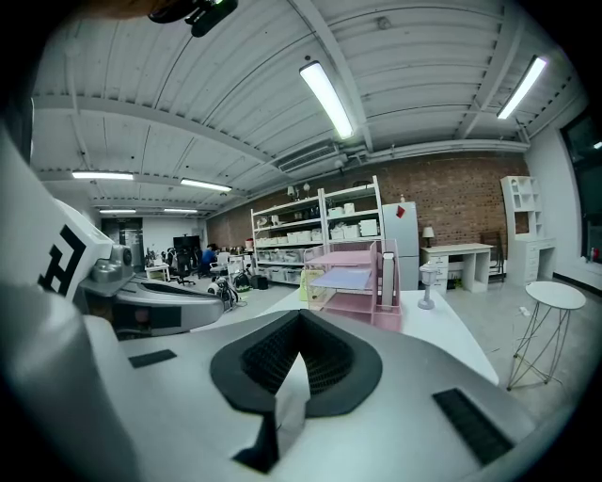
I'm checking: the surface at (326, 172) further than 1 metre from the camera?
yep
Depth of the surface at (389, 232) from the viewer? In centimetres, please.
approximately 200 centimetres
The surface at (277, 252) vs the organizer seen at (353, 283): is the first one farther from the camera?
yep
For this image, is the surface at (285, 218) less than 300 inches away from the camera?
yep
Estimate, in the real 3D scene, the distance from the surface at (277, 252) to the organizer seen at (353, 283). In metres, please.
approximately 2.89 metres
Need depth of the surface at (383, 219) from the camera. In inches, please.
approximately 80 inches
